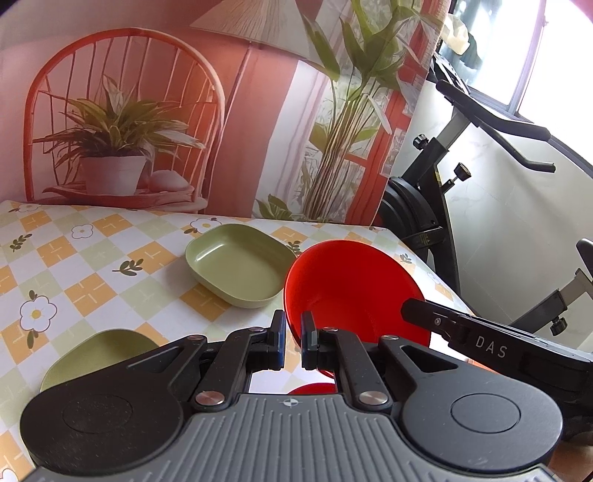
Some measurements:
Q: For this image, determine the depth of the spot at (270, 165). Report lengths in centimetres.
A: Roughly 60.5 centimetres.
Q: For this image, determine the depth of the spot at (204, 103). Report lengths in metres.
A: 0.444 metres or so.
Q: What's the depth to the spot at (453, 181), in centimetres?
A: Its depth is about 70.0 centimetres.
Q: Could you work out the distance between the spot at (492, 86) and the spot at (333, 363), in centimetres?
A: Best guess: 136.3 centimetres.
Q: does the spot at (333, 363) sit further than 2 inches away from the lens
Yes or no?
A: yes
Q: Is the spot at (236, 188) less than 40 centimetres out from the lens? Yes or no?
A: no
